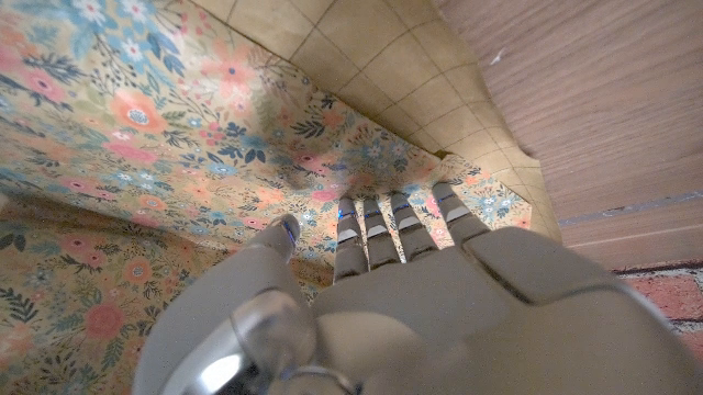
how far past the point at 580,20 is the point at 296,181, depth-wise
Tell me briefly.
Answer: The point at 296,181 sits 2.0 inches further back.
Out of the point at 160,52 and the point at 615,135, which one is the farther away? Tell me briefly.
Answer: The point at 615,135.
Work out how far the point at 527,31 is from the camera's viewpoint. Tell me briefly.
Answer: 3.7 inches.
